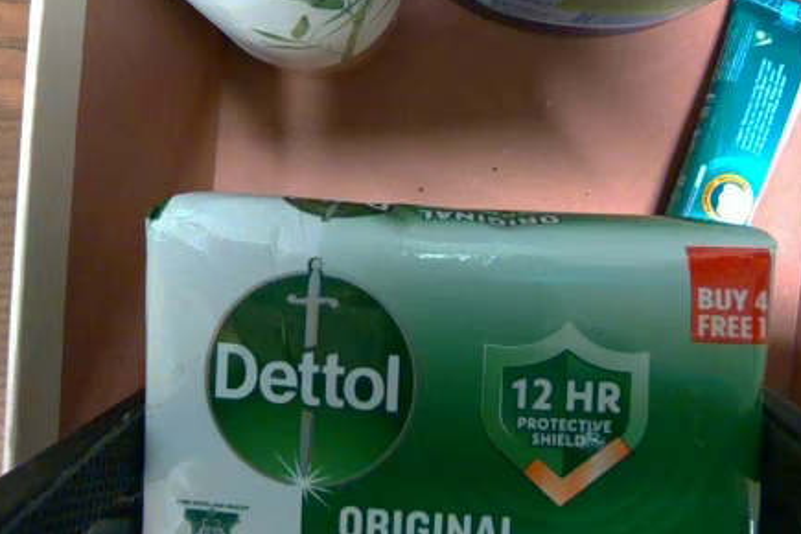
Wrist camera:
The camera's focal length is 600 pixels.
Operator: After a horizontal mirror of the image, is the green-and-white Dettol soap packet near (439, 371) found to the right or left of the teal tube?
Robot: right
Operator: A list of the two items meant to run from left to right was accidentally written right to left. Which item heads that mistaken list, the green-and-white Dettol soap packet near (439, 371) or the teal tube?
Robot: the teal tube
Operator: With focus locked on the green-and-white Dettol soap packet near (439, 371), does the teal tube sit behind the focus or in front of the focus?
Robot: behind the focus
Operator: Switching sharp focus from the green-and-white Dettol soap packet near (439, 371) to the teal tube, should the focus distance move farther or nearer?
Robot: farther
